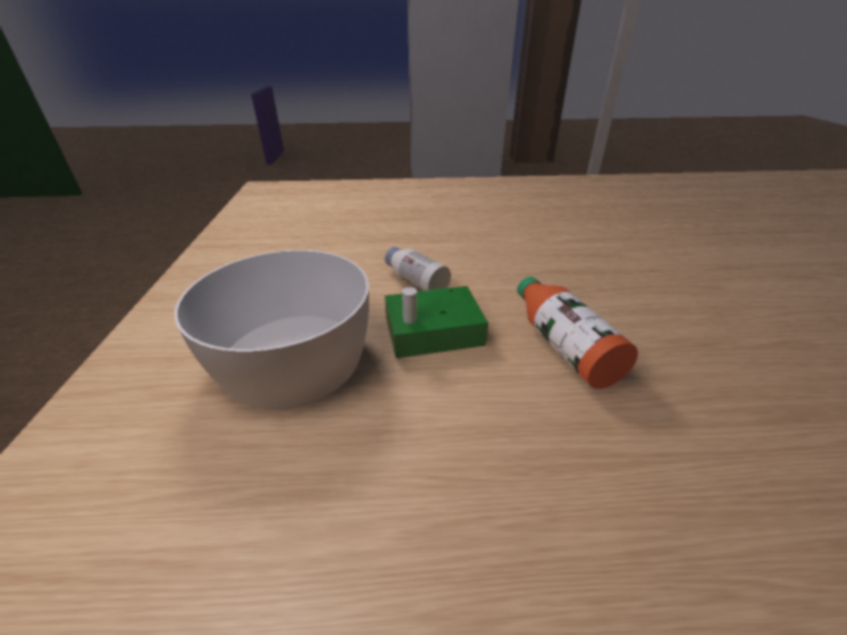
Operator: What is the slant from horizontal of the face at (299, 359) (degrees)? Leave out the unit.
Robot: 85
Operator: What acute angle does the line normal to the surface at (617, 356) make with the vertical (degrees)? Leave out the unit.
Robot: 90
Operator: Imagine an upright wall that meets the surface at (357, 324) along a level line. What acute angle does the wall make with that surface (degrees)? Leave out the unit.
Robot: 6
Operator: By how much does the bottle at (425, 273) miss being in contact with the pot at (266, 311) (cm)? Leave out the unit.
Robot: 10.5
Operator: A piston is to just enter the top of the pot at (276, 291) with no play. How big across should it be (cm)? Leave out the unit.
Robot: 18.1
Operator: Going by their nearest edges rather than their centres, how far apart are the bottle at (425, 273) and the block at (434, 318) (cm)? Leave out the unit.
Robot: 2.5
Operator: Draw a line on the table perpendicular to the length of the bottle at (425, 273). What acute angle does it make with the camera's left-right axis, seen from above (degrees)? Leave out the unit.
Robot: 43
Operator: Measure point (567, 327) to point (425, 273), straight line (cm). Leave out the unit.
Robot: 20.1
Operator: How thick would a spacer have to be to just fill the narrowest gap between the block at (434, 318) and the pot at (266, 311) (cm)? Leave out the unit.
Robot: 2.7
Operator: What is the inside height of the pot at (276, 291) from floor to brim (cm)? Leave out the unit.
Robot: 8.5
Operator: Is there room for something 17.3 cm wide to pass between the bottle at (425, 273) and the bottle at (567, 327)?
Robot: no
